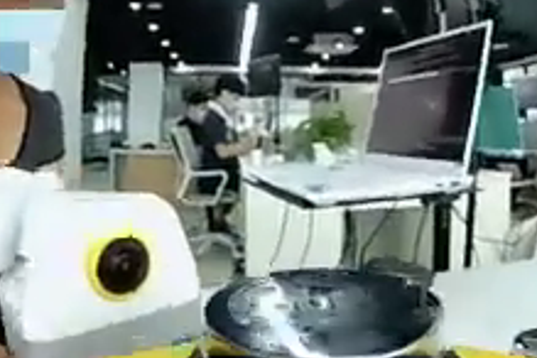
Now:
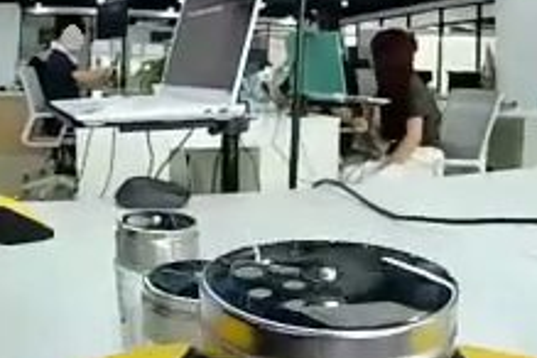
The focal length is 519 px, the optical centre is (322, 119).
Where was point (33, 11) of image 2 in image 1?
[175, 70]
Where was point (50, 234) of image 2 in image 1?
out of view
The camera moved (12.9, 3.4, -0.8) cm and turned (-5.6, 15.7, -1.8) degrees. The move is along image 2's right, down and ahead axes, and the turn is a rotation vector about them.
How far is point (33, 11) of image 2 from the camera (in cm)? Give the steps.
In image 1: (175, 70)
Lens distortion: too large to triangulate
Depth ≈ 562.8 cm
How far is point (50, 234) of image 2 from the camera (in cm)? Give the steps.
In image 1: out of view, so can't triangulate
Depth ≈ 27.5 cm
